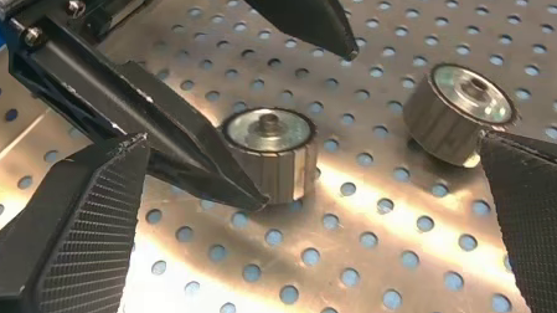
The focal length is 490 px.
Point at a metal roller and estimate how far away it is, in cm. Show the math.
Position in the image: (455, 104)
Opposite edges: (425, 150), (486, 78)
Apparent size = sqrt((486 - 425)**2 + (150 - 78)**2) = 94 px
Physical size ~ 3.9 cm
Distance from the camera = focal length * physical size / apparent size = 490 * 3.9 / 94 = 20.3 cm
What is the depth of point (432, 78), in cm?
19.9
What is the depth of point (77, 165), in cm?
8.0
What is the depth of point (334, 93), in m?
0.238
